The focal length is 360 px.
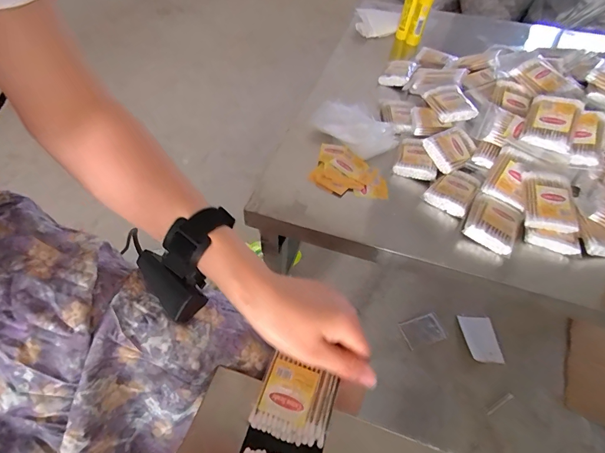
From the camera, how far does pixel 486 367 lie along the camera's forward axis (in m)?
0.838

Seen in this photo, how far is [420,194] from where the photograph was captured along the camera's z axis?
0.506m

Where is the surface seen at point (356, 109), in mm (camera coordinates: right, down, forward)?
(86, -189, 584)

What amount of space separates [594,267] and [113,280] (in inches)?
20.76

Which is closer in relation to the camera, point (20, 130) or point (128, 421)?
point (128, 421)

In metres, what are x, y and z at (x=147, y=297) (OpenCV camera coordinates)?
(-0.139, 0.063, 0.312)

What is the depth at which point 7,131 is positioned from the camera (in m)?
1.280

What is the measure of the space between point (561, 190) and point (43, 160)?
1.600 m

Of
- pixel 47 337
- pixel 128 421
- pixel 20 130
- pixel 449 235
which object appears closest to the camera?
pixel 47 337

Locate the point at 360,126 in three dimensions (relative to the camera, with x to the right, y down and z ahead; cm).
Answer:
(8.7, -15.2, 54.8)

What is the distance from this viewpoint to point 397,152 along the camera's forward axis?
53.0cm

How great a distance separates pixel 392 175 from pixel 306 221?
0.502 feet

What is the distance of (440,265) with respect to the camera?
41.2 centimetres

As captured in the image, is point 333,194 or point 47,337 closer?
point 47,337

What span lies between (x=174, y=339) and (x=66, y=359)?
8.1 centimetres

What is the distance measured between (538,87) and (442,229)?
25.2 cm

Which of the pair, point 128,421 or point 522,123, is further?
point 522,123

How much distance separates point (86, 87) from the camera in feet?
0.881

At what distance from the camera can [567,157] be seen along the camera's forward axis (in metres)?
0.463

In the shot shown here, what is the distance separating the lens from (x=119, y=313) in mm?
296

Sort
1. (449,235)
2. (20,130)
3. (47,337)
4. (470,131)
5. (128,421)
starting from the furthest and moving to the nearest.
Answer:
(20,130) → (470,131) → (449,235) → (128,421) → (47,337)

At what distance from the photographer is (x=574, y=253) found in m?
0.436

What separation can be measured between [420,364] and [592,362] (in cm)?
41.3
